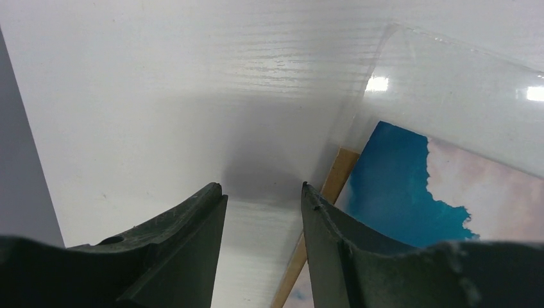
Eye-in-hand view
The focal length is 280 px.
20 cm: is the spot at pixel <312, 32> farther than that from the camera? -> No.
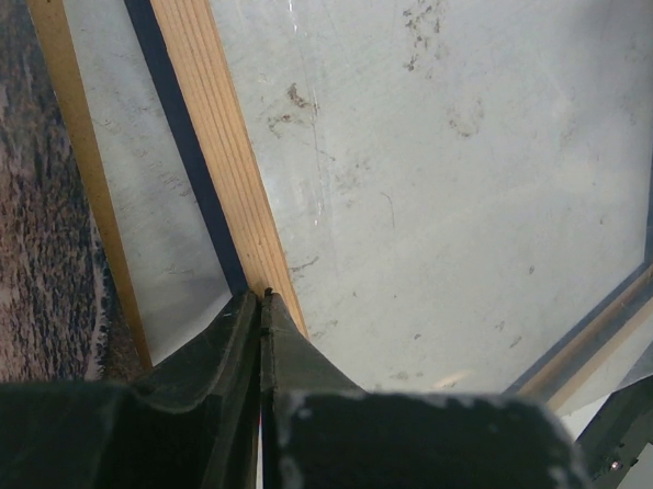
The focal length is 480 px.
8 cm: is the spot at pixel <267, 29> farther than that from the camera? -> Yes.
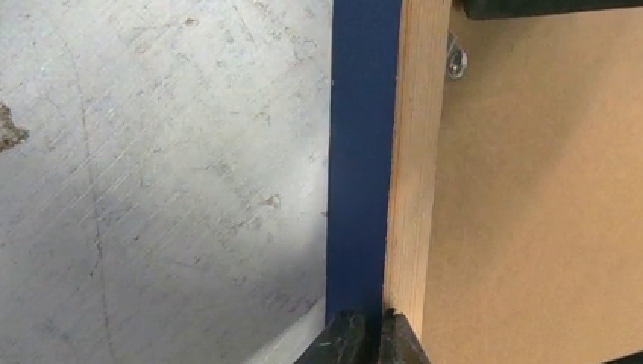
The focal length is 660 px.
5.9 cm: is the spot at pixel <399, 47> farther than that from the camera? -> Yes.
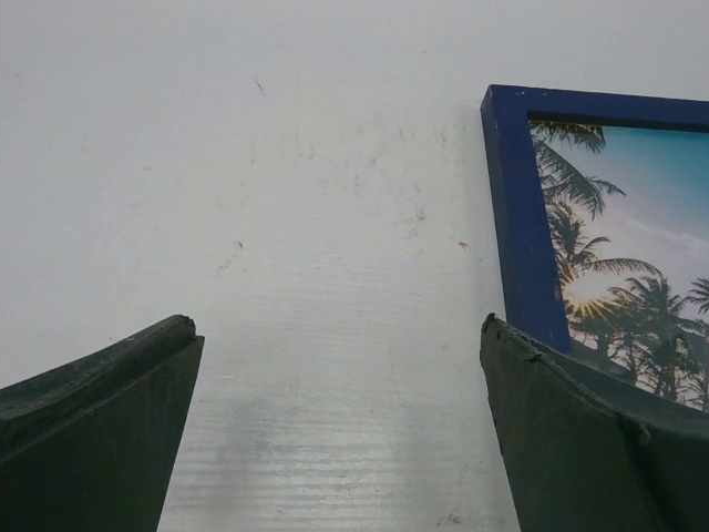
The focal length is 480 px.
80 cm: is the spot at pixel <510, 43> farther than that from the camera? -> No.
